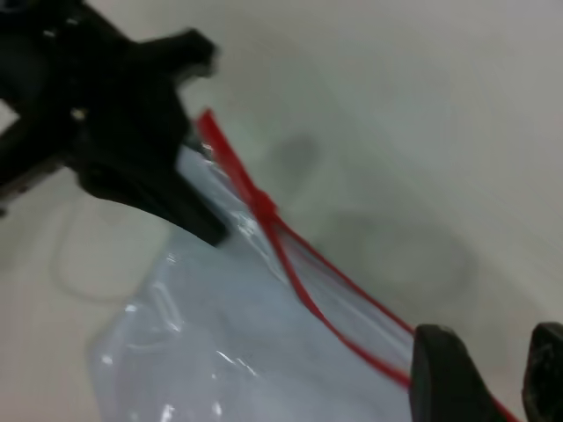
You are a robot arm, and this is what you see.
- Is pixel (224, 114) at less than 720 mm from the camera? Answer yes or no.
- yes
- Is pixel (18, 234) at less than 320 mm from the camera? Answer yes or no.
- no
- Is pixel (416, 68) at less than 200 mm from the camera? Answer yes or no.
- no
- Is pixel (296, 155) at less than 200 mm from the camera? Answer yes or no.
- no
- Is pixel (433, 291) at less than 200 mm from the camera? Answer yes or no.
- no
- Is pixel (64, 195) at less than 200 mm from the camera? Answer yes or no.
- no
